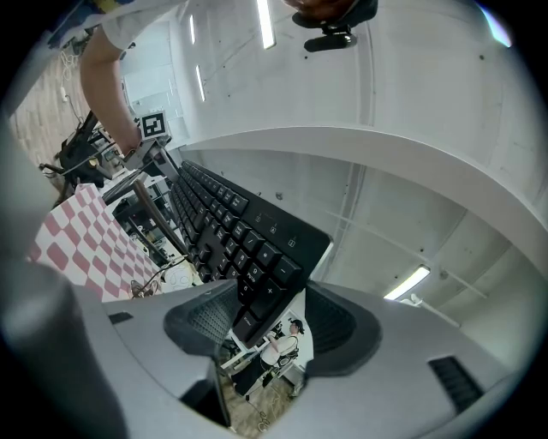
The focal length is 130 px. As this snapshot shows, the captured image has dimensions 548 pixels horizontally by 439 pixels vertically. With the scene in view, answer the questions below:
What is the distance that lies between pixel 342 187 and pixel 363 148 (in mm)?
1808

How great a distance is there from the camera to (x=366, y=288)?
9.866 feet

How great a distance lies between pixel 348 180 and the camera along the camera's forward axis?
6.977 ft

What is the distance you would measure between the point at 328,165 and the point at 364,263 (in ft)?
8.29

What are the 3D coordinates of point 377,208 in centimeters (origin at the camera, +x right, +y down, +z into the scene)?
(197.1, -16.2, 195.9)

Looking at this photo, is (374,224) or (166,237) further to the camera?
(374,224)

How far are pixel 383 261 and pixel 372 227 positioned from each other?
0.92 m

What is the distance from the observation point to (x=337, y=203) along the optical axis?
2.56m

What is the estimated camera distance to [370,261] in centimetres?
255.9

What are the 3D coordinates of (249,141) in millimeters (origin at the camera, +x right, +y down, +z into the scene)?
(-246, -963, 1504)

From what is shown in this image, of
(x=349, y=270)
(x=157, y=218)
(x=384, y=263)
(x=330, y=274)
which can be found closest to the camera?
(x=157, y=218)

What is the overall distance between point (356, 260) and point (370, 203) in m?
1.65

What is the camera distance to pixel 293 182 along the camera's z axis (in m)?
3.18

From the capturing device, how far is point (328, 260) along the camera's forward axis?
3.78 meters

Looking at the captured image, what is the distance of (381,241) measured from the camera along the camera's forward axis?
2144 millimetres

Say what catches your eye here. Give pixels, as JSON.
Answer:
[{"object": "keyboard", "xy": [249, 249]}]

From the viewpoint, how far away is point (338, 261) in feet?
11.25

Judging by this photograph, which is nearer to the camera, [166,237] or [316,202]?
[166,237]
